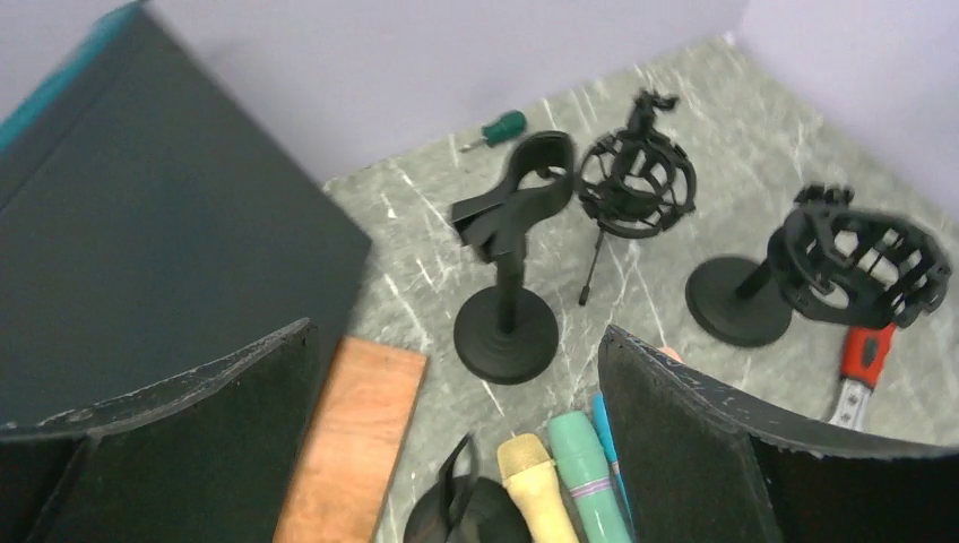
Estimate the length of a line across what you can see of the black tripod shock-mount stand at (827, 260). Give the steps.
Real span ≈ 22.9 cm
Edge pixels: (689, 278), (938, 246)
Span in pixels = √((938 - 689)² + (278 - 246)²) = 251 px
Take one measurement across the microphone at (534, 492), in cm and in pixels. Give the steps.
Real span ≈ 4.0 cm
Edge pixels: (514, 499), (559, 485)
Span in pixels = √((559 - 514)² + (499 - 485)²) = 47 px
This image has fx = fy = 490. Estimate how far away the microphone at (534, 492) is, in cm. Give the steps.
Distance from the camera = focal length × real span / span in pixels = 490 × 4.0 / 47 = 41.7 cm
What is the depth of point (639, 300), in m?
0.54
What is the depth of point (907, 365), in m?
0.49
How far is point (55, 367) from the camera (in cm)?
27.7
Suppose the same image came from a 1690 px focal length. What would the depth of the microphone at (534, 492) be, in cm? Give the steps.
Distance from the camera = focal length × real span / span in pixels = 1690 × 4.0 / 47 = 143.8 cm
